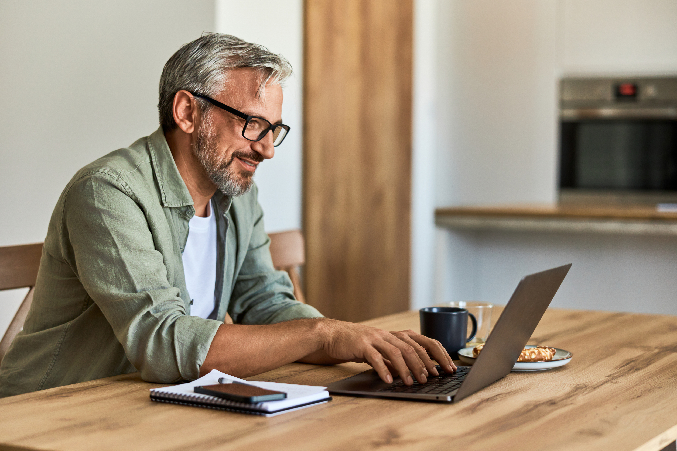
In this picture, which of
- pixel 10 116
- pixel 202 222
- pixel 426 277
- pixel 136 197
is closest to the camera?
pixel 136 197

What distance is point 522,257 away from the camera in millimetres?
3551

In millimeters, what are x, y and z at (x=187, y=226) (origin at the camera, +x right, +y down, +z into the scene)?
(-271, 1, 1373)

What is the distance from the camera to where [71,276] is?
1.30m

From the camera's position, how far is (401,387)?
3.34 feet

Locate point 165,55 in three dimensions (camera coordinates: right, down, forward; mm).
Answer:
(-603, -594, 2664)

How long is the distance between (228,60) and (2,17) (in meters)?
1.06

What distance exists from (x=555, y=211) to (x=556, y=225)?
0.06 metres

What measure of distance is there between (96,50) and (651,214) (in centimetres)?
214

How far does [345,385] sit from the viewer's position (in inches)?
40.5

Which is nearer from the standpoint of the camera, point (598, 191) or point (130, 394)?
point (130, 394)

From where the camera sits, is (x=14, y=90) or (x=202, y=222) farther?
(x=14, y=90)

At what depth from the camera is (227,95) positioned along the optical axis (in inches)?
53.7

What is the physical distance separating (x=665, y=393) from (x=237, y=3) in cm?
226

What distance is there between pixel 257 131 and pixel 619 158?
2.79m

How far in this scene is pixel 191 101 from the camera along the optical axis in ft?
4.57

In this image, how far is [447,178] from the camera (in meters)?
3.87

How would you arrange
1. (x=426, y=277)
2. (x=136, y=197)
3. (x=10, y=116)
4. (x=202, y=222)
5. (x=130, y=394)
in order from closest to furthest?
(x=130, y=394) < (x=136, y=197) < (x=202, y=222) < (x=10, y=116) < (x=426, y=277)

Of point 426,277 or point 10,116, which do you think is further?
point 426,277

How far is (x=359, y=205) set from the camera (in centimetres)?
357

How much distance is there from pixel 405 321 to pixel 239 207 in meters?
0.42

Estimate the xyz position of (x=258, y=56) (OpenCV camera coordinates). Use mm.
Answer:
(-143, -302, 1366)

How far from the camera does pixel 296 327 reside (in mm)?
1136
